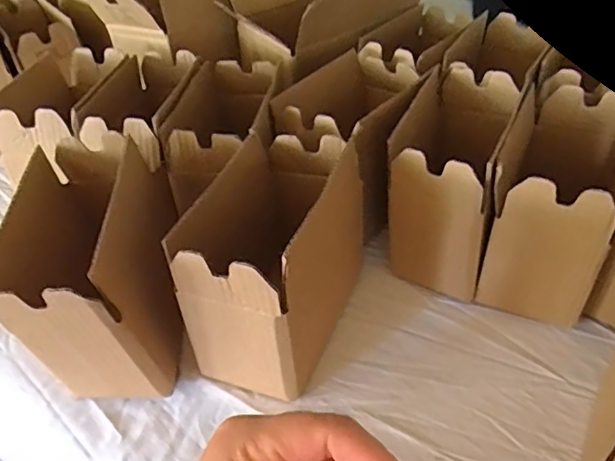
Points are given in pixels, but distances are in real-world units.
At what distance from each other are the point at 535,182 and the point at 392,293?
20.9cm

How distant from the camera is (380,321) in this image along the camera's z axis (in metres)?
0.57

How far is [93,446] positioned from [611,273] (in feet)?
1.64

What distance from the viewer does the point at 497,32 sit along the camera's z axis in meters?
0.78

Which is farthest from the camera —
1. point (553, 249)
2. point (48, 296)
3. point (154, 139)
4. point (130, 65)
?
point (130, 65)

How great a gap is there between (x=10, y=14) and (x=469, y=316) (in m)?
0.97

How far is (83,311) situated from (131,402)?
0.16 meters

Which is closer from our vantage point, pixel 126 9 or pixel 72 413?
pixel 72 413

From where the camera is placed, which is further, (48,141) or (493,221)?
(48,141)

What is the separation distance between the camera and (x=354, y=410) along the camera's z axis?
49.2cm

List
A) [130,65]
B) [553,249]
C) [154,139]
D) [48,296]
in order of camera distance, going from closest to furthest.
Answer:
[48,296] < [553,249] < [154,139] < [130,65]

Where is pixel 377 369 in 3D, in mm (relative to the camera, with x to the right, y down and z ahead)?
(67, 132, 526)

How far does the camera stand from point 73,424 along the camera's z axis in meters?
0.52

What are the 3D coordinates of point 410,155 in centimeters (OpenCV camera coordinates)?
(9.4, -6.8, 50.5)

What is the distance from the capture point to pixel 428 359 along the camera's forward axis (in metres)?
0.53

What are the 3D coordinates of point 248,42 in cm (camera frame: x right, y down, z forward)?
(-8.8, -28.1, 82.4)

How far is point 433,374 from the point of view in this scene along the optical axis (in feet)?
1.70

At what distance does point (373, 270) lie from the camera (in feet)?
2.13

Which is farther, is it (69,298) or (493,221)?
(493,221)

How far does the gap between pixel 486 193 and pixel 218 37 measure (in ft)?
1.66

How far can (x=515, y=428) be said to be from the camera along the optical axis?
0.47 meters

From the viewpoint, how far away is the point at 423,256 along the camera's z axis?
58.6cm

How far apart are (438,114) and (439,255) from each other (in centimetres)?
20.6
